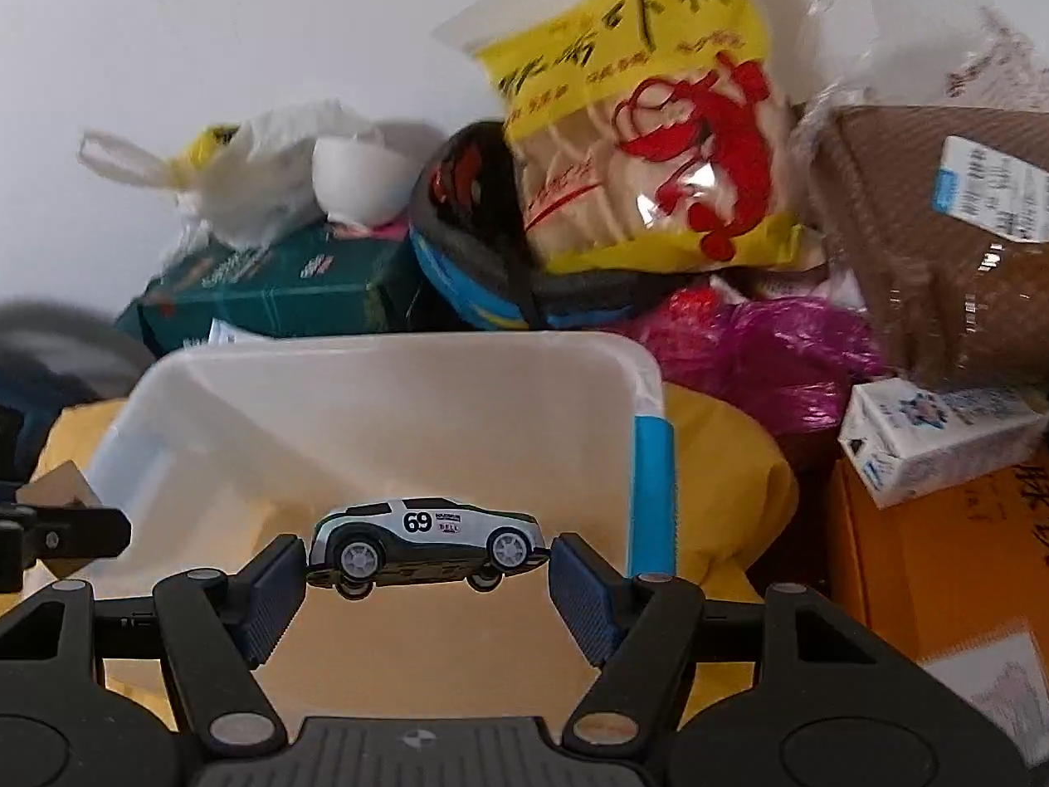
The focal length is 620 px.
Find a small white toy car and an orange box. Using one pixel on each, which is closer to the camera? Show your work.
Small white toy car: pixel (426, 540), depth ≈ 13.3 cm
Orange box: pixel (950, 559), depth ≈ 19.4 cm
Depths: 13.3 < 19.4
Closer: small white toy car
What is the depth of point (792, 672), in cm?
6.1
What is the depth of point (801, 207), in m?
0.314
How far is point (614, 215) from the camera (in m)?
0.380
